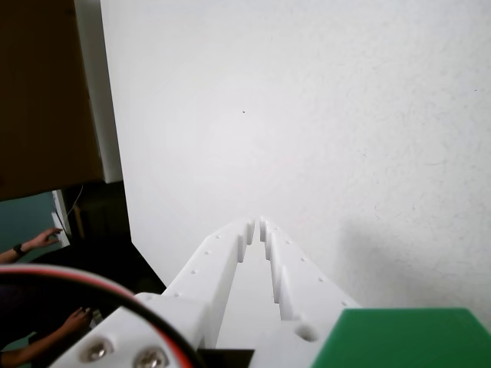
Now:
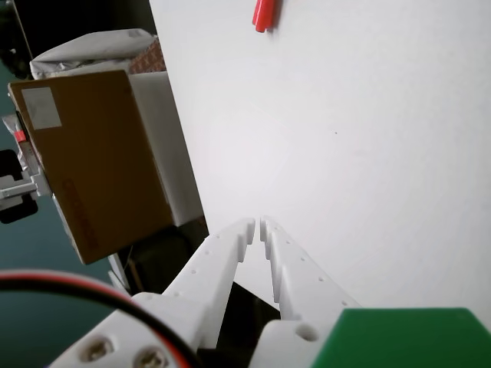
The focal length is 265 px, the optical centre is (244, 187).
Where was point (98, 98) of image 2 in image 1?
[31, 15]
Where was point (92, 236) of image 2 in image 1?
[1, 176]
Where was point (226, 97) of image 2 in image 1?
[145, 38]
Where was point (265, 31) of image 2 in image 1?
out of view
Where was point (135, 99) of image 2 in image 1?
[77, 25]
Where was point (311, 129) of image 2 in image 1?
[221, 101]
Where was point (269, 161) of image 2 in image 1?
[180, 132]
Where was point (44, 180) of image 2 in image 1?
out of view
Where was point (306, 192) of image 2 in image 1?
[211, 179]
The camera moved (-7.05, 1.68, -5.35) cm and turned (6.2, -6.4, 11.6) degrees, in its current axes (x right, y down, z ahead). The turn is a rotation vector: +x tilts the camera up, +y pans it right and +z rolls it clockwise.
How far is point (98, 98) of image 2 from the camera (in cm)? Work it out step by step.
Same point in image 1: (31, 15)
Lens distortion: too large to triangulate
Depth ≈ 67.3 cm
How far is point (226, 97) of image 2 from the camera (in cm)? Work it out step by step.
Same point in image 1: (145, 38)
Lens distortion: small
Corrected for the turn = (145, 38) rotated by (-6.2, 6.4, -11.6) degrees = (159, 96)
Shift in x = 159 − 226 = -67 px
Pixels from centre = 159 − 244 = -85 px
Depth = (focal length × move right − pixels from centre × move ahead) / shift = (265 × (-7.05) − (-85) × (-5.35)) / (-67) = (-1868.25 − 454.75) / (-67) = -2323 / (-67) = 34.7 cm
